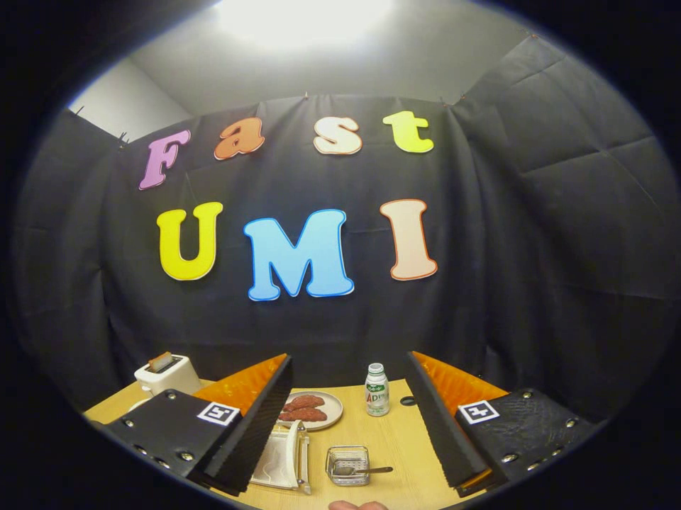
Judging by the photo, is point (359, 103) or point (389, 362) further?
point (359, 103)

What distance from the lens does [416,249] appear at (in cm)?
72.3

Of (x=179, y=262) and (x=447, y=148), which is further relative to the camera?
(x=447, y=148)

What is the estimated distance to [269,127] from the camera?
0.768 m

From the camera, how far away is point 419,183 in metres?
0.756

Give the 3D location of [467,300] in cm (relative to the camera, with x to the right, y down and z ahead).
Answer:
(45.6, 18.5, 73.1)

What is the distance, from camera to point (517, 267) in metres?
0.600

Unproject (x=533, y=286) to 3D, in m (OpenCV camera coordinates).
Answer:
(0.592, 0.105, 0.530)

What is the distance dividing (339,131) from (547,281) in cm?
93.3

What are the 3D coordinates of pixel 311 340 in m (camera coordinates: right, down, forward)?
(-0.094, 0.309, 0.687)

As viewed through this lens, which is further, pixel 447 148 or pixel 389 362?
pixel 447 148

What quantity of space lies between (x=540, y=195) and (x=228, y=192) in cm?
103.1

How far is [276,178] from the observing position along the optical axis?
74.4 cm

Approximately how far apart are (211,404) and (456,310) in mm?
825

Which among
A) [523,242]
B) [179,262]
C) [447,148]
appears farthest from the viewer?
[447,148]

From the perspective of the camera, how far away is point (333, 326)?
0.691 meters

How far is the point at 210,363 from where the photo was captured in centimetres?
67.1

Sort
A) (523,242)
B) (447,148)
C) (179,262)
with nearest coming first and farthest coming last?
(523,242) → (179,262) → (447,148)

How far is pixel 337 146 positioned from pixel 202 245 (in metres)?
0.629

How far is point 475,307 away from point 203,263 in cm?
98.0

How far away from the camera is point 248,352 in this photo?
68.1cm

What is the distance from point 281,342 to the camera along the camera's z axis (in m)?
0.686

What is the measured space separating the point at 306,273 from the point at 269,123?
0.706m
